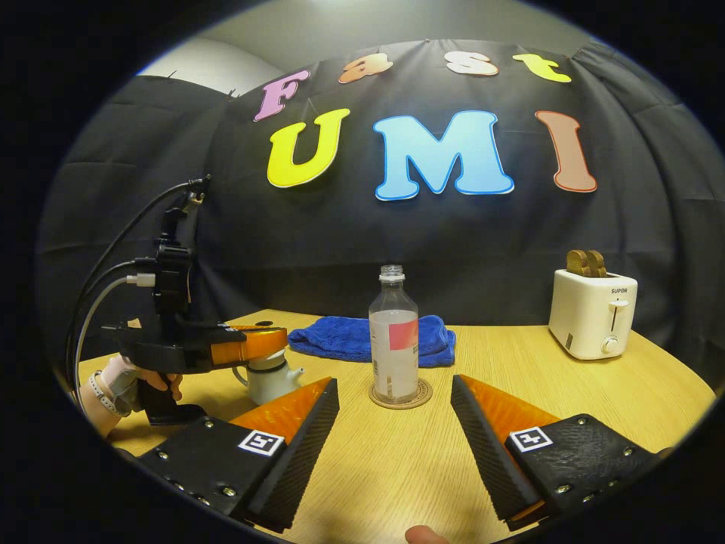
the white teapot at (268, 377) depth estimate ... 25.5 cm.
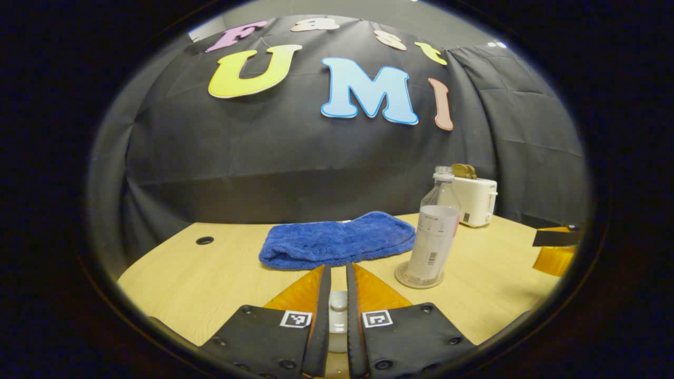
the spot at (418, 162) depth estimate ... 60.0 cm.
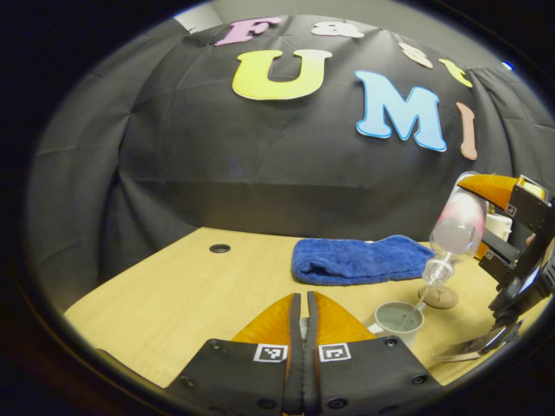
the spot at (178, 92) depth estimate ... 51.3 cm.
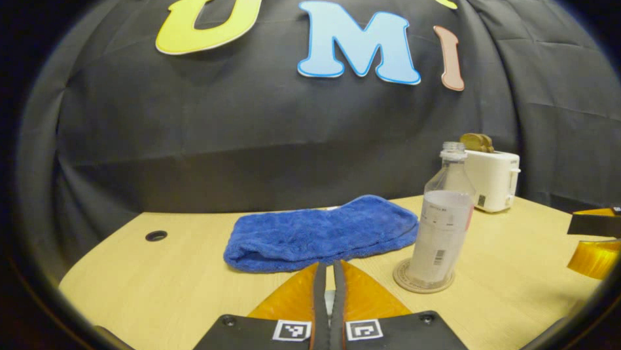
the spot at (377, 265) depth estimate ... 29.8 cm.
